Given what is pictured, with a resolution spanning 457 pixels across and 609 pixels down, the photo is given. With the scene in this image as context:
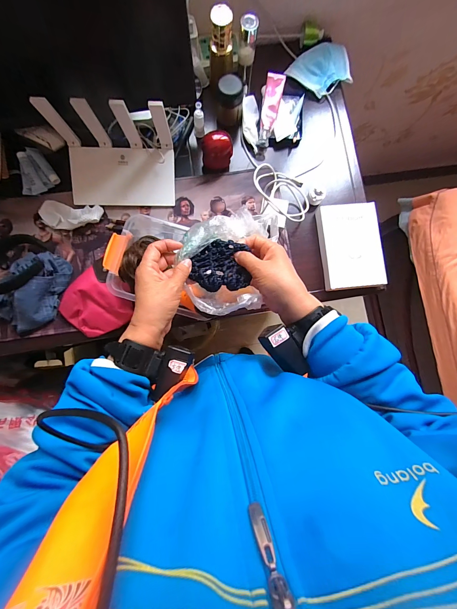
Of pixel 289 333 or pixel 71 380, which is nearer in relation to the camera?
pixel 71 380

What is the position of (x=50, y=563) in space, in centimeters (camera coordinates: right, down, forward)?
(-9.5, 13.7, 14.5)

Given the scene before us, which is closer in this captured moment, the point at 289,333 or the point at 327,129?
the point at 289,333

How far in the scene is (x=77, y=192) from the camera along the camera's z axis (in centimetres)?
55.4

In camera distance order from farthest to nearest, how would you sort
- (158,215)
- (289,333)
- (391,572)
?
(158,215) > (289,333) > (391,572)

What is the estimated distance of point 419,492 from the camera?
0.508 ft

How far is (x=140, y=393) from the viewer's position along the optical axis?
312 millimetres

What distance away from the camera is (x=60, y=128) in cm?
49.1

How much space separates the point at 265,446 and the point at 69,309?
18.92 inches

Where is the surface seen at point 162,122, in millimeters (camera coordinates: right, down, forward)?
(-115, -317, 476)

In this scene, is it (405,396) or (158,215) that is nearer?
(405,396)

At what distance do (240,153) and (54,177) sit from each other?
0.393 m

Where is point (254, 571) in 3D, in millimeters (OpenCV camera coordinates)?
(12, 123, 126)

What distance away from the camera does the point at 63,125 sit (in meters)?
0.491

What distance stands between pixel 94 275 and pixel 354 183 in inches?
22.36

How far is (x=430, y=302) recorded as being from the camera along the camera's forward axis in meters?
0.968

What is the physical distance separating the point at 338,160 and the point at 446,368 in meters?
0.821

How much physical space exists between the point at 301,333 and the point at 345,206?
0.351m

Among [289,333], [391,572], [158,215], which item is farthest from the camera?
[158,215]

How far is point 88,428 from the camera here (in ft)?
0.923

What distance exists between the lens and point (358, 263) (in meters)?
0.543

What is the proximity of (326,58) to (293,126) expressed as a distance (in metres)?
0.172

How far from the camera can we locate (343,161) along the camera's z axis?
593mm
